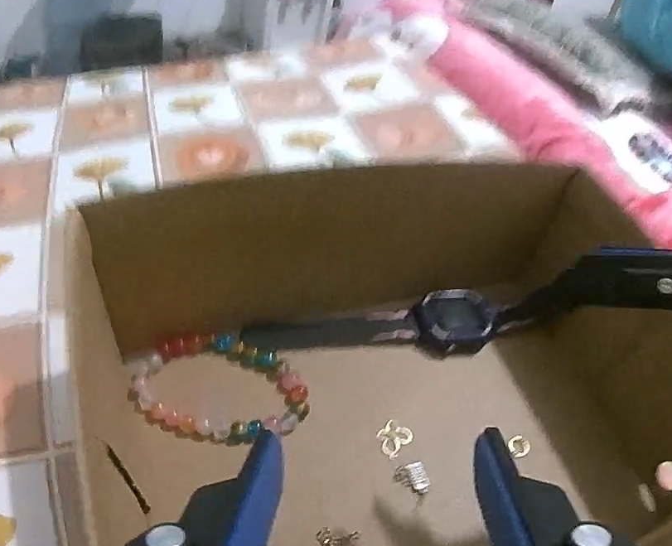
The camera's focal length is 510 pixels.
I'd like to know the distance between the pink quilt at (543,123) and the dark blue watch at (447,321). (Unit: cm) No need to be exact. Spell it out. Thirty-two centimetres.
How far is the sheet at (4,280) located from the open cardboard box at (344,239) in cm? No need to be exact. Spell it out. Twenty-four centimetres.
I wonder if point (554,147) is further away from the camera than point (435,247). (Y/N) Y.
